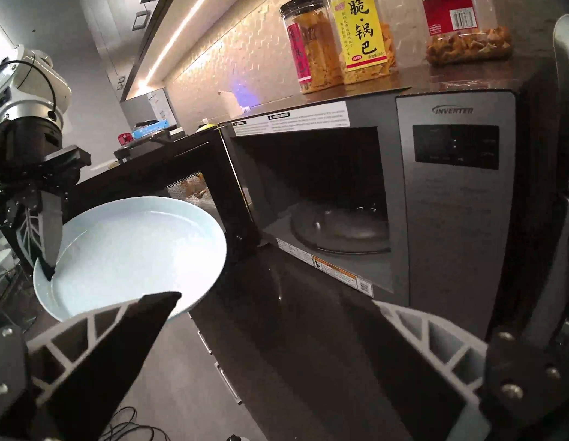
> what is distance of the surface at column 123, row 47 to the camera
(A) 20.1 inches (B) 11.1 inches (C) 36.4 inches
C
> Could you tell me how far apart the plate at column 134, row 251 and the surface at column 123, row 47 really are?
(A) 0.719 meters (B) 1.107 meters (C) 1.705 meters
B
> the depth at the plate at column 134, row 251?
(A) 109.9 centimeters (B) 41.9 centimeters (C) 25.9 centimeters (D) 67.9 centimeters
C
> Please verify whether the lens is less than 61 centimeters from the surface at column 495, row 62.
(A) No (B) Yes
B
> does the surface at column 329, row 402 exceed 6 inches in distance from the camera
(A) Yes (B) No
A
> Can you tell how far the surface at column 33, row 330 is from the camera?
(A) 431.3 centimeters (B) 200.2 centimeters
B
